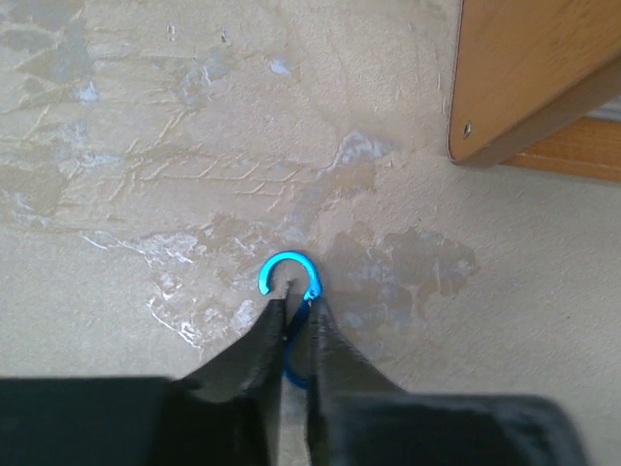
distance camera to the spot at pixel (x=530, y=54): 9.9 cm
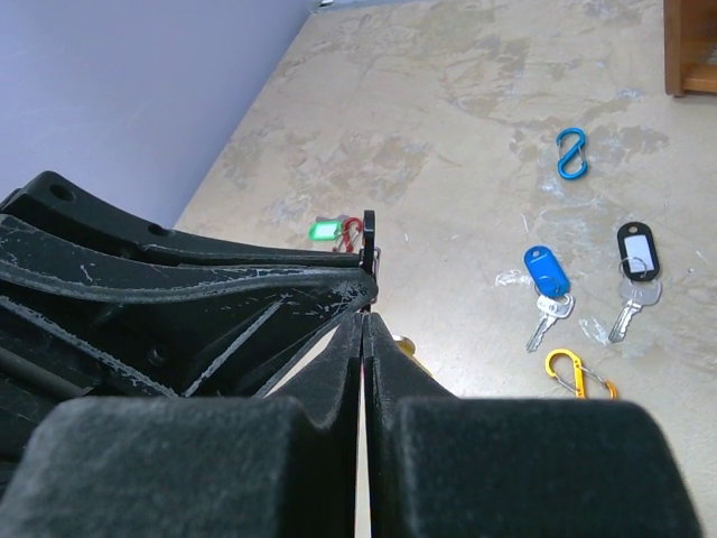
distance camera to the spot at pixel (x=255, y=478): 3.0 cm
